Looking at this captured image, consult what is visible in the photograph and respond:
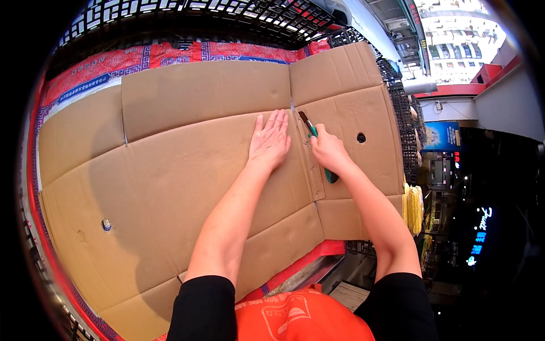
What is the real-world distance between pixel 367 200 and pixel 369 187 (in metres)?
0.027

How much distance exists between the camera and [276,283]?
1.366 feet

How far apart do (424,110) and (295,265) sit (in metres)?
2.989

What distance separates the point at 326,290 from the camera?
1.846 m

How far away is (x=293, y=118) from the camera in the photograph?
1.406 ft

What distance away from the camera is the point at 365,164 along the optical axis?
39.0 centimetres

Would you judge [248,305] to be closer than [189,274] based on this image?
No

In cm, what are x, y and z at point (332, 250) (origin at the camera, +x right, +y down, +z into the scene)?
(15.6, 21.7, 51.6)

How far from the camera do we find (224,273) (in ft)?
0.679

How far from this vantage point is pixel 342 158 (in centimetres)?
32.1

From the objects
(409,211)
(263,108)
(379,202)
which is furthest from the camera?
(409,211)

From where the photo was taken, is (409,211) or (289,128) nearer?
(289,128)

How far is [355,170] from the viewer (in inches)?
12.34

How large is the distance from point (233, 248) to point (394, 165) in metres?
0.383

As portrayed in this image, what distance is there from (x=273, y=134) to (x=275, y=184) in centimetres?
11.4

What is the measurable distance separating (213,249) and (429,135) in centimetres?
319.1

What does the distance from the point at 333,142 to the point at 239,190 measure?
20.4cm

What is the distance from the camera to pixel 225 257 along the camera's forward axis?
22.5 centimetres

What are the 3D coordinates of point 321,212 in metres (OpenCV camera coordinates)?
(0.106, 0.083, 0.481)

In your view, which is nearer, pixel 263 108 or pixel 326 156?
pixel 326 156

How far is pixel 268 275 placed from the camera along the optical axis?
37.9cm

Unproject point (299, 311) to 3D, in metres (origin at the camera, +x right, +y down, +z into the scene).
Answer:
(0.021, 0.170, 0.185)

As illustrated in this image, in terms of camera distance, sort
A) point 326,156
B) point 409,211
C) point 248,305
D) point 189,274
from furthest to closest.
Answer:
point 409,211 > point 326,156 > point 248,305 > point 189,274
